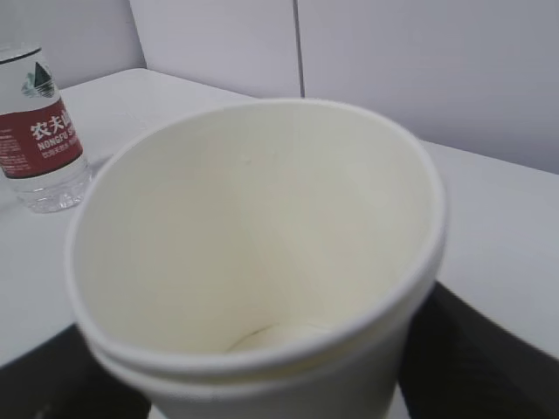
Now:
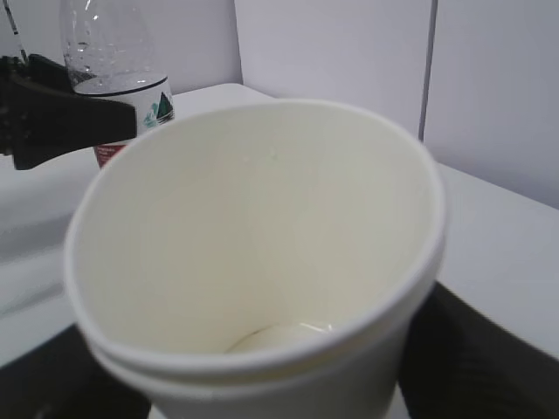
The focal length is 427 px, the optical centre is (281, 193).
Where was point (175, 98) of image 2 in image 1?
[78, 87]
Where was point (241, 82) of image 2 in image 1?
[145, 67]
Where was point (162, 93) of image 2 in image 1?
[37, 63]
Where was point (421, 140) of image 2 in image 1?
[304, 98]
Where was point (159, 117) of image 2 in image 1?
[37, 85]
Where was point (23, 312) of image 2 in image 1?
out of view
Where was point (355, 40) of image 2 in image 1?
[235, 12]
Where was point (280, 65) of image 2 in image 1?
[177, 44]
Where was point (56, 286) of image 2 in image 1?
out of view
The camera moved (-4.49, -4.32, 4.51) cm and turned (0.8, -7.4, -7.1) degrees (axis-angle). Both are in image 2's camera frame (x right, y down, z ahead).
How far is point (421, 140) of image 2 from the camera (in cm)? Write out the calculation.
In image 1: (304, 98)
Lens distortion: small
Without the rotation = (304, 98) rotated by (-0.8, 7.4, 7.1) degrees = (371, 110)
Parallax in x = 371 - 421 = -50 px
Pixels from centre = 371 - 281 = 90 px
Depth = (focal length * move right - pixels from centre * move ahead) / parallax = (427 * (-4.49) - 90 * 4.51) / (-50) = (-1917.23 - 405.9) / (-50) = -2323.13 / (-50) = 46.5 cm
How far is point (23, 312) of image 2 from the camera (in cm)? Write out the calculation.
In image 1: out of view, so can't triangulate
Depth by eye ~ 30.3 cm
